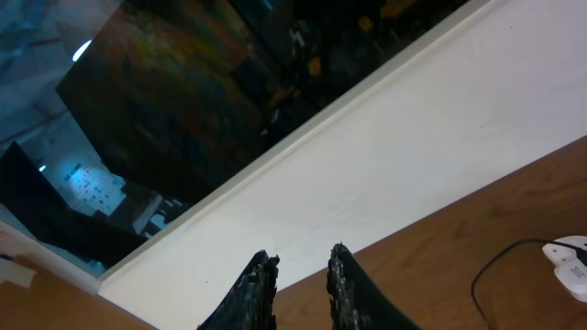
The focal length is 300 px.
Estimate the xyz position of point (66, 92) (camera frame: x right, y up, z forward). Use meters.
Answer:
(-0.770, 0.246, 1.013)

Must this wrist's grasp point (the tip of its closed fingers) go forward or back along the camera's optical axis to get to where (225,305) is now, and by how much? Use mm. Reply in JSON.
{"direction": "back", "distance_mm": 31}

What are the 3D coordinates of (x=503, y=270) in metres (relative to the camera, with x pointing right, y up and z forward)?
(0.396, -0.199, 0.546)

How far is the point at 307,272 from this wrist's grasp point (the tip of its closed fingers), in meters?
0.830

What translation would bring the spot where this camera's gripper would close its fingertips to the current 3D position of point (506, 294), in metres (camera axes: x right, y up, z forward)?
(0.379, -0.195, 0.422)

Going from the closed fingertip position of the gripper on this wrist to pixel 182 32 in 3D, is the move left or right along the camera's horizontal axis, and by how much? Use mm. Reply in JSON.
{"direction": "left", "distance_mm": 337}

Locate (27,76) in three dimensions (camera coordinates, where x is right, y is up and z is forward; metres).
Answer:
(-0.802, 0.266, 0.898)

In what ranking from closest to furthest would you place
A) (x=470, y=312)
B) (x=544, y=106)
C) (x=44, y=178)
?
(x=470, y=312) < (x=544, y=106) < (x=44, y=178)

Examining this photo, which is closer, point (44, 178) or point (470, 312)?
point (470, 312)

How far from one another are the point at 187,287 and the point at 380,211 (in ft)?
2.111

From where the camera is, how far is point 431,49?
55.6cm

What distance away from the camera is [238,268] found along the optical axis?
0.880 m

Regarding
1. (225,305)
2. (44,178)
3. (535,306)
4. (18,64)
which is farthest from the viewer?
(44,178)

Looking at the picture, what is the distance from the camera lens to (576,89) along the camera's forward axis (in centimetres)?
57.8

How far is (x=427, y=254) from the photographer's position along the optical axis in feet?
2.207

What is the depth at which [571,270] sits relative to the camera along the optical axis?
0.435 meters

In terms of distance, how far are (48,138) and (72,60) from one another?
27.2 centimetres

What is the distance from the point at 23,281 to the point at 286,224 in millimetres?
811

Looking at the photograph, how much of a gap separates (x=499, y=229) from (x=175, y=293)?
3.016ft

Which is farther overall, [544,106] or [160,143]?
[160,143]

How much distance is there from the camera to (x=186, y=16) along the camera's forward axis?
89.6 centimetres

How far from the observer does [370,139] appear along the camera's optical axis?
25.64 inches

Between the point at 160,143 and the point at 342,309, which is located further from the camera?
the point at 160,143

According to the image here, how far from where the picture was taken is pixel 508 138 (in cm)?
63.5

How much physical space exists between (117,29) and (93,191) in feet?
1.753

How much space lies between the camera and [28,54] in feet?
2.858

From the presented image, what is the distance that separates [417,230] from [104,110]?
1.079 m
